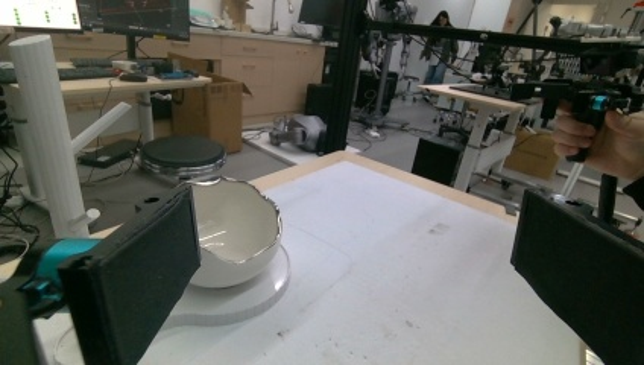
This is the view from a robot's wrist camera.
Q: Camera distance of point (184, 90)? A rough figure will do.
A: 2.4 m.
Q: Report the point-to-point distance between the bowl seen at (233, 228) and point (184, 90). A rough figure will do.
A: 2.3 m.
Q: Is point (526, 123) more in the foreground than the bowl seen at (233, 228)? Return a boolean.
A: False
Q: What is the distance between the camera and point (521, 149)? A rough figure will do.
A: 3.0 m.
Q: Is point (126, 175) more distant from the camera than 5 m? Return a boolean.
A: False
